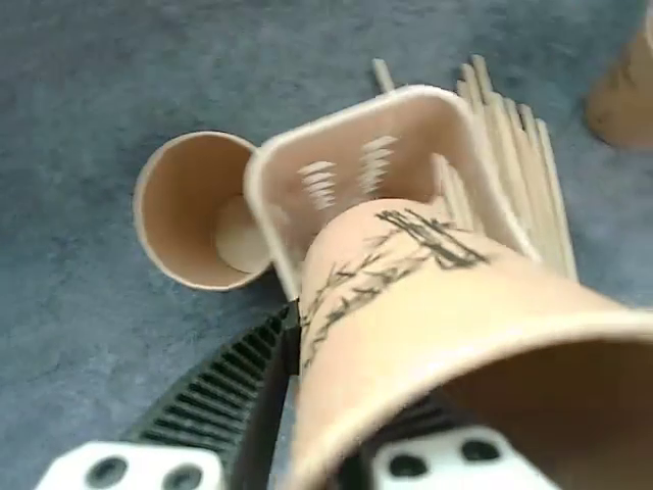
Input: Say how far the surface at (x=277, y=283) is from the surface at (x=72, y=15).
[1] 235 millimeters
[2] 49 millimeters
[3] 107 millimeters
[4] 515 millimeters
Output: [1]
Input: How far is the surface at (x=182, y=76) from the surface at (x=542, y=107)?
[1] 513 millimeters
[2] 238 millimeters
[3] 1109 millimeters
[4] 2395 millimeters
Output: [2]
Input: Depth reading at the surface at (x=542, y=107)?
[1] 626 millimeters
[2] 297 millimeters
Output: [2]
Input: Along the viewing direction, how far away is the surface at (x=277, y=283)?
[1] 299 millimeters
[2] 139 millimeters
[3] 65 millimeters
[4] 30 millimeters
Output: [1]
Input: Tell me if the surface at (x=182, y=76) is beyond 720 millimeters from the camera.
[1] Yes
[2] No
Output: [2]
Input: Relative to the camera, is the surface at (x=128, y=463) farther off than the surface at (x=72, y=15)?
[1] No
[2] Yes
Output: [1]
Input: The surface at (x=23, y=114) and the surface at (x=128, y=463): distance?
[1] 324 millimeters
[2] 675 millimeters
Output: [1]
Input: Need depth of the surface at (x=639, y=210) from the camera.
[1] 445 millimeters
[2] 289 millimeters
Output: [2]
